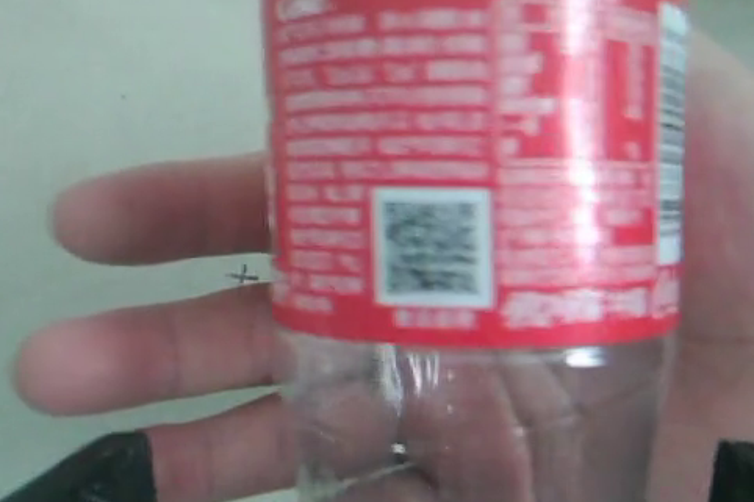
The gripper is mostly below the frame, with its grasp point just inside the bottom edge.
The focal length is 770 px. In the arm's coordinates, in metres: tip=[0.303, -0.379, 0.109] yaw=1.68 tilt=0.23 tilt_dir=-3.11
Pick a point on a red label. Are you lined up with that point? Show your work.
Red label: pixel (466, 152)
Where the gripper would land: (442, 494)
Offset right in the image ≈ 0.002 m
Offset up in the image ≈ 0.051 m
Image right, in the arm's axes = (cos(yaw), sin(yaw)) = (cos(1.68), sin(1.68)) = (-0.109, 0.994)
Image up, in the arm's axes = (-sin(yaw), cos(yaw)) = (-0.994, -0.109)
Move = offset right × image right + offset up × image up = 0.002 × (-0.109, 0.994) + 0.051 × (-0.994, -0.109) = (-0.051, -0.004) m
Goal = tip + move = (0.303, -0.379) + (-0.051, -0.004) = (0.252, -0.383) m
Length of the move = √((-0.051)² + (-0.004)²) = 0.051 m
Lined up (within 0.02 m)? 0.051 ≥ 0.02, so no
